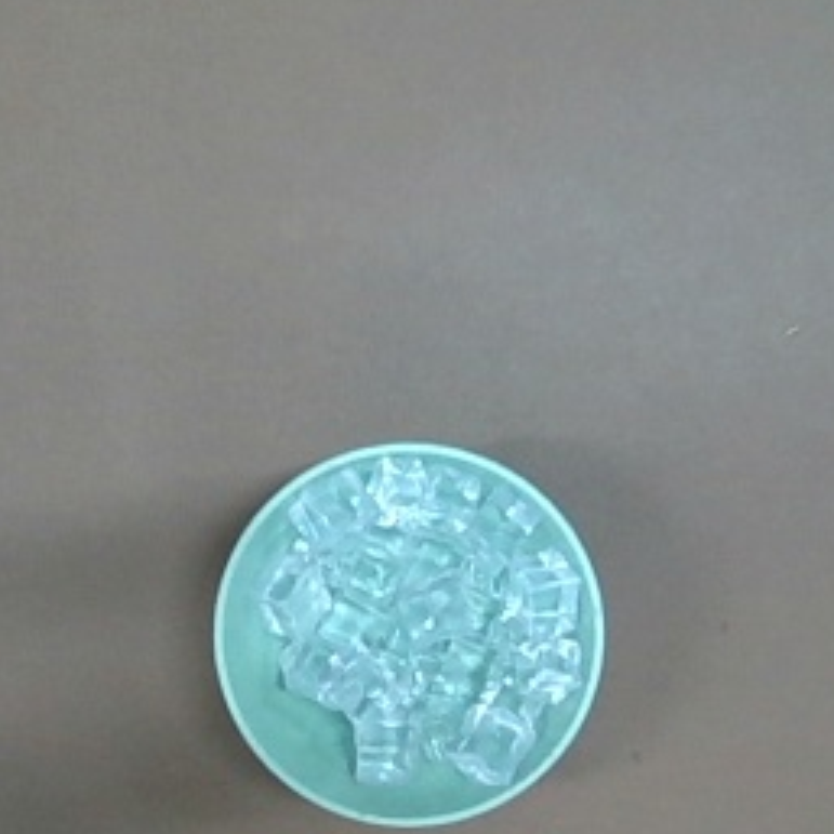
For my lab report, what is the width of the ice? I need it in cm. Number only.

10.9

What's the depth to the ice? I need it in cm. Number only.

44.7

